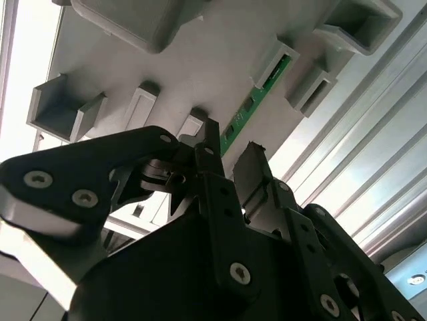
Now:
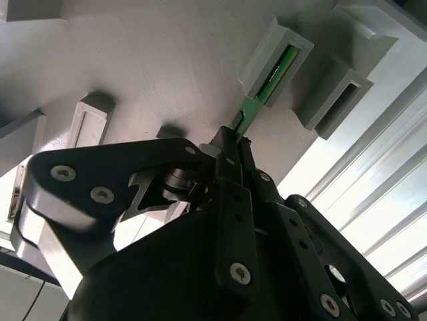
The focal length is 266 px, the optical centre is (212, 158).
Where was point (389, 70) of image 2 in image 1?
[351, 72]
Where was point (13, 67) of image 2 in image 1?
[89, 63]
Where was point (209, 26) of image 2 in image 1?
[231, 39]
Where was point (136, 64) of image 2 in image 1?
[178, 63]
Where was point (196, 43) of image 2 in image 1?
[221, 50]
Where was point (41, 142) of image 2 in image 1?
[100, 118]
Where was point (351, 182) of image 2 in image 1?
[327, 153]
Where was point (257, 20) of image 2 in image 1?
[263, 36]
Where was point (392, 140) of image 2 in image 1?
[355, 122]
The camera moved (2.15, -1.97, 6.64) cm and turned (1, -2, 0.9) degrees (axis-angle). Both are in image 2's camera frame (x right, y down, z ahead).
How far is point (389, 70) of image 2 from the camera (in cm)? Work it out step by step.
Same point in image 1: (351, 72)
Lens distortion: small
Without the rotation = (351, 72) rotated by (-1, 2, -0.9) degrees = (361, 73)
Disparity in x = 361 - 389 = -28 px
Pixels from centre = 361 - 212 = 149 px
Depth = (focal length · move right - pixels from centre · move ahead) / disparity = (266 · 2.15 - 149 · 6.64) / (-28) = (571.9 - 989.36) / (-28) = -417.46 / (-28) = 14.9 cm
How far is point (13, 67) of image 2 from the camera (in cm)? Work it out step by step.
Same point in image 1: (89, 63)
Lens distortion: small
Without the rotation = (89, 63) rotated by (-1, 2, -0.9) degrees = (99, 71)
Disparity in x = 99 - 13 = 86 px
Pixels from centre = 99 - 212 = -113 px
Depth = (focal length · move right - pixels from centre · move ahead) / disparity = (266 · 2.15 - (-113) · 6.64) / 86 = (571.9 - (-750.32)) / 86 = 1322.22 / 86 = 15.4 cm
